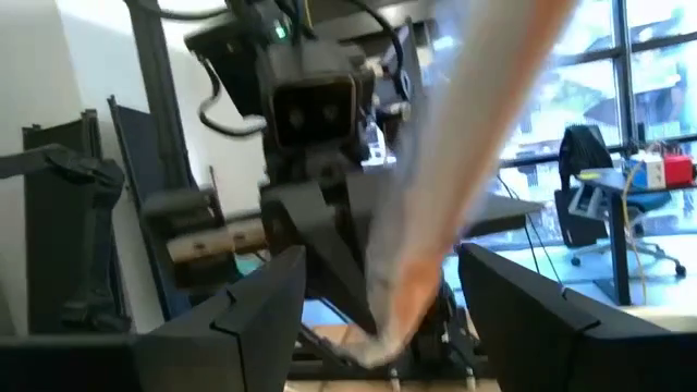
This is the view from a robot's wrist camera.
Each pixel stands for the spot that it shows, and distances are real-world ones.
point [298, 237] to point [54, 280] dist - 2.58 m
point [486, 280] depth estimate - 0.09 m
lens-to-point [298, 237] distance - 0.17 m
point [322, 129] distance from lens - 0.19 m
